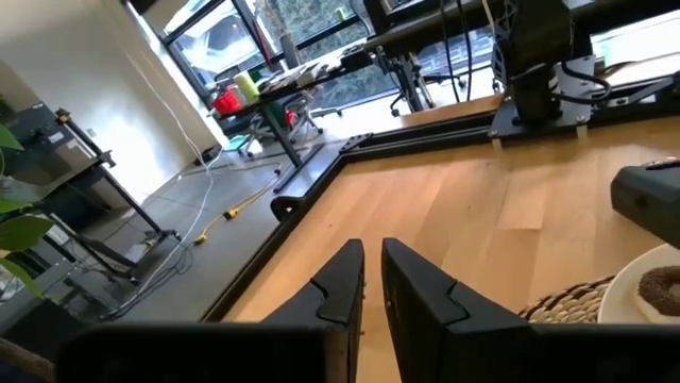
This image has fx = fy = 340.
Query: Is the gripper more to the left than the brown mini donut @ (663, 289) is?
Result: Yep.
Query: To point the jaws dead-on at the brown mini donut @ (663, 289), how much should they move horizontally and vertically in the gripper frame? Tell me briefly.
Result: Shift 21.2 cm to the right and 8.7 cm down.
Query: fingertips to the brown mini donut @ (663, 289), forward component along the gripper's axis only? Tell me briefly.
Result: That'd be 10.3 cm.
